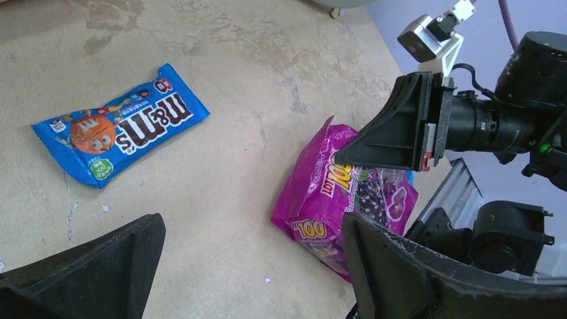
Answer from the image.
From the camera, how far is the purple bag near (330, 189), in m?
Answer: 0.300
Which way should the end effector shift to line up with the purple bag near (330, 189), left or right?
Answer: right
